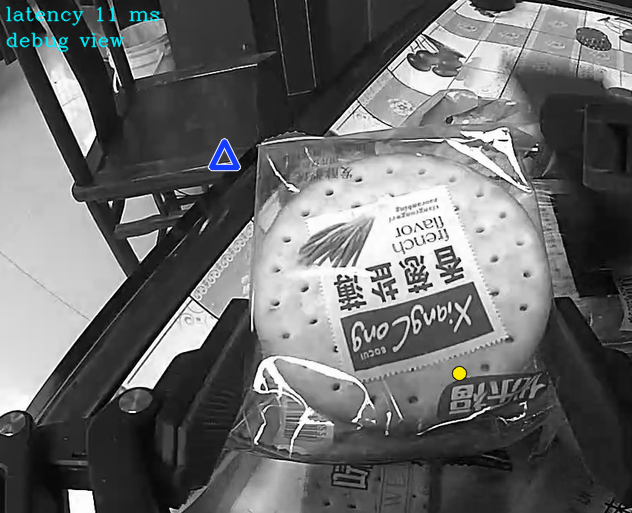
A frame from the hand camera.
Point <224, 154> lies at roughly 80.6 cm from the camera.
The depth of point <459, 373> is 9.8 cm.
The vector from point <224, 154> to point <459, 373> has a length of 76.1 cm.
